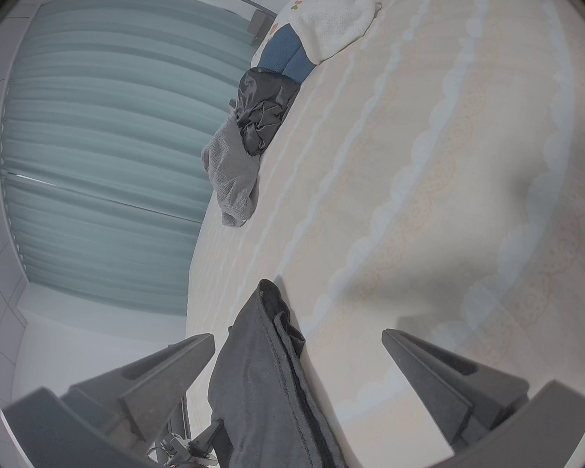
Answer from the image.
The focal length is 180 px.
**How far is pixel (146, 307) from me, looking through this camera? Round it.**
Roughly 198 centimeters from the viewpoint.

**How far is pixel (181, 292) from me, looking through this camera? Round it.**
Roughly 207 centimeters from the viewpoint.

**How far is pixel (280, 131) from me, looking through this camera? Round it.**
Roughly 33 centimeters from the viewpoint.

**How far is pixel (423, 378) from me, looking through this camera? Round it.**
Roughly 5 centimeters from the viewpoint.

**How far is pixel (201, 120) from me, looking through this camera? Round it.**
Roughly 119 centimeters from the viewpoint.

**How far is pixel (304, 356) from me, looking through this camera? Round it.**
Roughly 14 centimeters from the viewpoint.

